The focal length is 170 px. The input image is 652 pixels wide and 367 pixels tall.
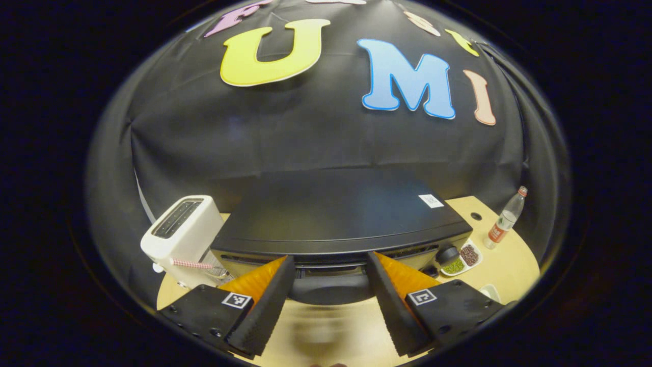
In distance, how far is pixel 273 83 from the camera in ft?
1.068

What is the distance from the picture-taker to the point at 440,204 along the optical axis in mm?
205

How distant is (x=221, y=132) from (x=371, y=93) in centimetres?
43.9

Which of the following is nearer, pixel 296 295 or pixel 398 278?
pixel 398 278

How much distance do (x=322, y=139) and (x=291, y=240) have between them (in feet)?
1.101

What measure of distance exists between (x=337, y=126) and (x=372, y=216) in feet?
1.021

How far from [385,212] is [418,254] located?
74mm

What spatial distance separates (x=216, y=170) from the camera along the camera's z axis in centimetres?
42.8

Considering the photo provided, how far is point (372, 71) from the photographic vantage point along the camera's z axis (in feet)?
1.088

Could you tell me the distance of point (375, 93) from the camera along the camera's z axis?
366mm

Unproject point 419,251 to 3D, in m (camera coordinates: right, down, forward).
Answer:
(0.109, 0.087, 0.154)

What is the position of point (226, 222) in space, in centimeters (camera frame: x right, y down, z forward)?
(-13.1, 5.4, 18.1)

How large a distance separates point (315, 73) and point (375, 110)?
201 millimetres

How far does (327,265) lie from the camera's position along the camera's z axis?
14.6cm

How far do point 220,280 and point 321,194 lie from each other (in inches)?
11.00

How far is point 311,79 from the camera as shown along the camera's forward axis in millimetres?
336

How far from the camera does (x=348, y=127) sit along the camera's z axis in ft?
1.350

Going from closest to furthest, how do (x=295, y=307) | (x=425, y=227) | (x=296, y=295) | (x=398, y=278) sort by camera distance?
(x=398, y=278), (x=296, y=295), (x=425, y=227), (x=295, y=307)

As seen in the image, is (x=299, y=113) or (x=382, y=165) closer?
(x=299, y=113)

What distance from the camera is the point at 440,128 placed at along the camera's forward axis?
414mm

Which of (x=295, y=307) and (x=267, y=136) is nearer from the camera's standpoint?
(x=295, y=307)

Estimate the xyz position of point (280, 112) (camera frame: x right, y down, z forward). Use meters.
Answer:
(-0.121, -0.217, 0.374)

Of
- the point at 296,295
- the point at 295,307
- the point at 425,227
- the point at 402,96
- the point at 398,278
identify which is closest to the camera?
the point at 398,278
